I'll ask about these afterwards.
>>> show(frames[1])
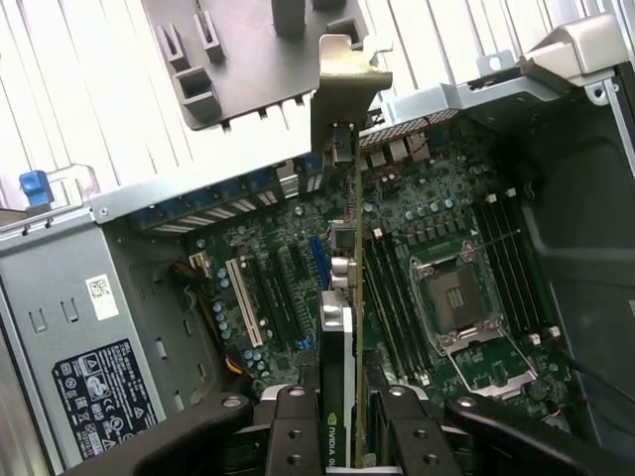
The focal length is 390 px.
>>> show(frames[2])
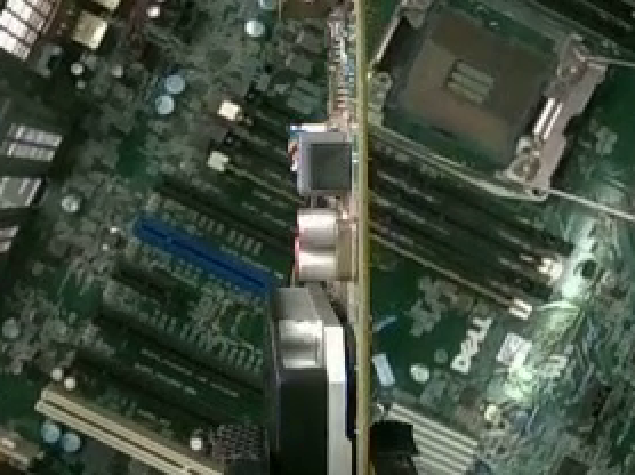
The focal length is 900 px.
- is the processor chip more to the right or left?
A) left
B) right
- B)
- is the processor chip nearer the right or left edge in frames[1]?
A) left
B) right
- B)
